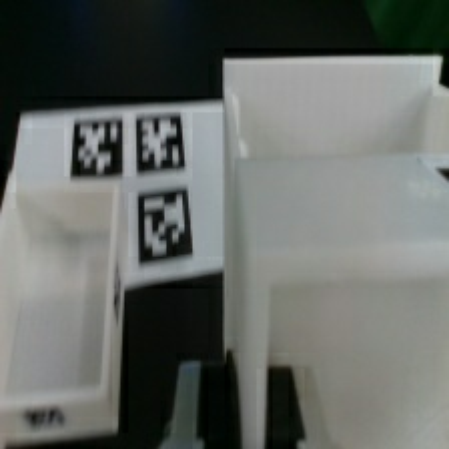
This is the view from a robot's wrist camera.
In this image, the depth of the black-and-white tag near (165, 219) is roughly 30.4 cm.
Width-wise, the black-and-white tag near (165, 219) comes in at 4.7 cm.
